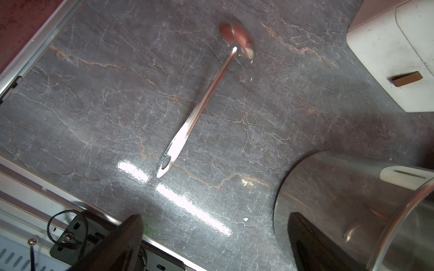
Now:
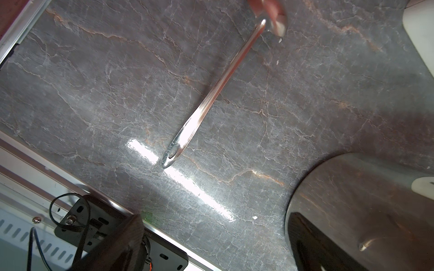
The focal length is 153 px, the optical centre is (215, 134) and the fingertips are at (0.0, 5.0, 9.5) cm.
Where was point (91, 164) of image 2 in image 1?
[88, 181]
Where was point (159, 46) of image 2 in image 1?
[149, 71]
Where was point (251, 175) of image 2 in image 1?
[238, 178]
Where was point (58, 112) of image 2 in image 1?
[57, 134]
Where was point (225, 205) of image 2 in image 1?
[216, 209]
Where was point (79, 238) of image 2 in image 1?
[76, 255]
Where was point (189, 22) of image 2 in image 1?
[174, 51]
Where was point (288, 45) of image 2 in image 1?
[258, 65]
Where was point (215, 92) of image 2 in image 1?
[200, 106]
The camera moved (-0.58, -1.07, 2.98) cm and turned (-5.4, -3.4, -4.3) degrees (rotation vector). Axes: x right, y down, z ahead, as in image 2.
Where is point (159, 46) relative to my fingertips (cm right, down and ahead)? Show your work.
Match in image 1: (149, 71)
Lens distortion: small
With the camera's turn undone = (149, 71) rotated by (5.4, 3.4, 4.3) degrees = (162, 50)
Parallax in y = 50 - 46 = 4 px, too small to triangulate
Depth by eye ~ 20.4 cm
Right of the camera ~ -7.6 cm
Down from the camera ~ -11.1 cm
Offset = (right, down, depth) - fingertips = (-7.6, -11.1, 20.4) - (0.0, 5.0, 9.5) = (-7.6, -16.1, 10.9) cm
Would closing now pinch that exact spot? no
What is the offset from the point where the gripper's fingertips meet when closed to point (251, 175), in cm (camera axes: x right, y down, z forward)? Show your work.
Match in image 1: (238, 178)
Lens distortion: small
With the camera's turn undone = (238, 178) rotated by (5.4, 3.4, 4.3) degrees = (244, 165)
Parallax in y = 165 - 175 = -10 px
Pixels from centre = 165 - 134 = 31 px
Depth = (focal length * move down - pixels from centre * move ahead) / parallax = (153 * (-1.07) - 31 * 2.98) / (-10) = (-163.71 - 92.38) / (-10) = -256.09 / (-10) = 25.6 cm
Right of the camera ~ 6.1 cm
Down from the camera ~ 6.4 cm
Offset = (right, down, depth) - fingertips = (6.1, 6.4, 25.6) - (0.0, 5.0, 9.5) = (6.1, 1.4, 16.1) cm
Would closing now pinch that exact spot? no
